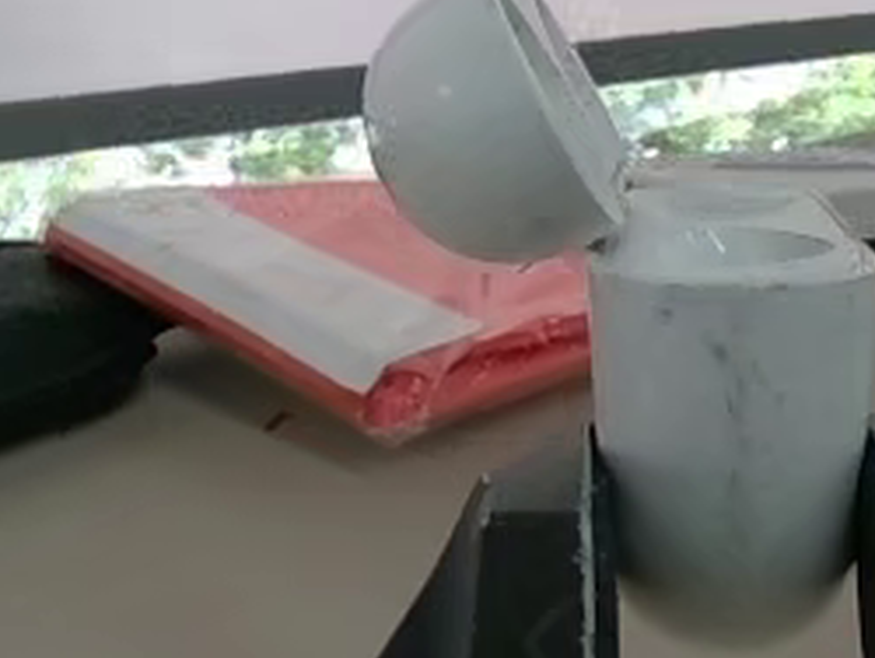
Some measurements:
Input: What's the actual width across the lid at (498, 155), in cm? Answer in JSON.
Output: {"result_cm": 1.6}
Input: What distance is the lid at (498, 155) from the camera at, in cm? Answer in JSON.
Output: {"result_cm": 9.4}
